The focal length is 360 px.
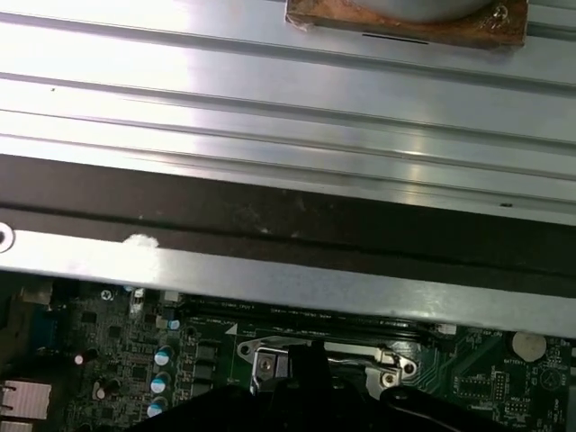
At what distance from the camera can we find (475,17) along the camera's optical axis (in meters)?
0.231

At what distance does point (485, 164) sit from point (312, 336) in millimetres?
165

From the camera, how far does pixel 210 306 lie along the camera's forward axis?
202 mm

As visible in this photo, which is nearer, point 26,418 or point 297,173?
point 26,418

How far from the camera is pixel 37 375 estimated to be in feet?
0.578

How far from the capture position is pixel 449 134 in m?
0.243

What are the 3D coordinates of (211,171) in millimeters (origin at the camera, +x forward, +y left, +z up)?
(239, 50, 32)

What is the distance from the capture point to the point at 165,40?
237 millimetres

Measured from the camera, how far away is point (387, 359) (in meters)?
0.201

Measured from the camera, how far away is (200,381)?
0.198 m

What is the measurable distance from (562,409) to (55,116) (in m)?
0.362

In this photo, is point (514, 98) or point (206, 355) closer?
point (206, 355)

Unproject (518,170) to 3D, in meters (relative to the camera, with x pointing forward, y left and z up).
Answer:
(0.244, -0.161, 0.034)

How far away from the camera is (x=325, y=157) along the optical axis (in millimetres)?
241

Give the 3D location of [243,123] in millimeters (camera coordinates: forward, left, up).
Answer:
(239, 29, 64)

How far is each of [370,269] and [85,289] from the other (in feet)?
0.641

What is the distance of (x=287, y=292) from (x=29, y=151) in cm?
25.0

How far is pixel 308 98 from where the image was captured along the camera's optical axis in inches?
9.40

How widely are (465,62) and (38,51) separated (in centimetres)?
28.6

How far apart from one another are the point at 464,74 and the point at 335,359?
0.205 m
